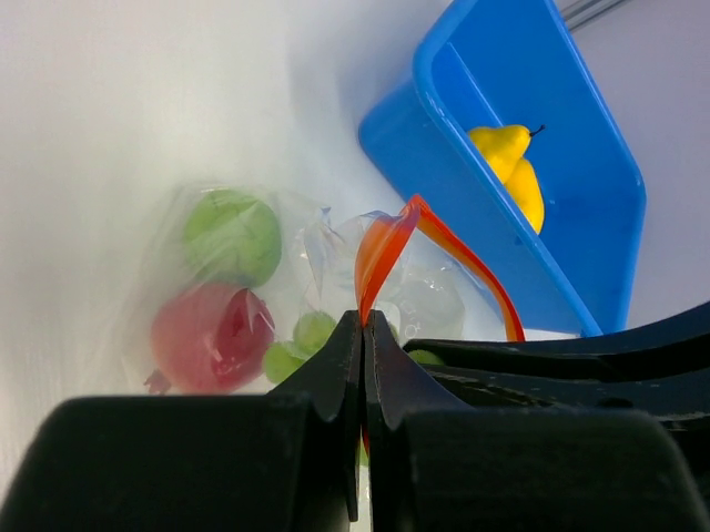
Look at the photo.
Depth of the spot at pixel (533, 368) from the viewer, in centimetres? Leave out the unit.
15.7
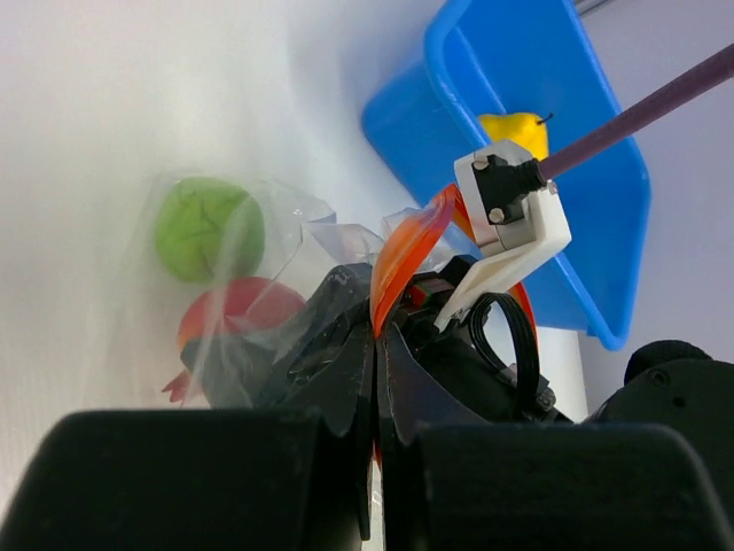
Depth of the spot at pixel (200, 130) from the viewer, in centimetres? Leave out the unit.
32.7
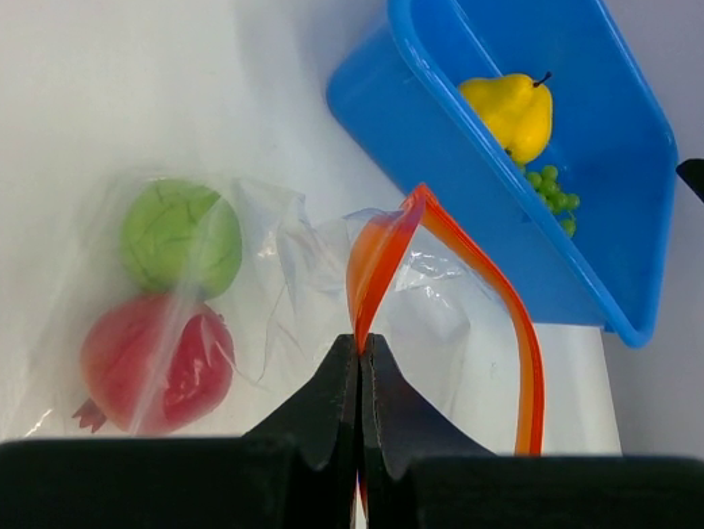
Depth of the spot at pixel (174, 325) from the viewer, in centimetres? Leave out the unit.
27.2
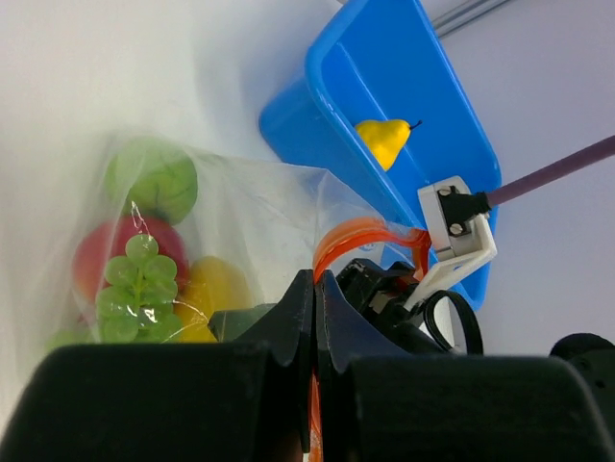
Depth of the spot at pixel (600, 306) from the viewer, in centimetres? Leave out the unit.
57.9
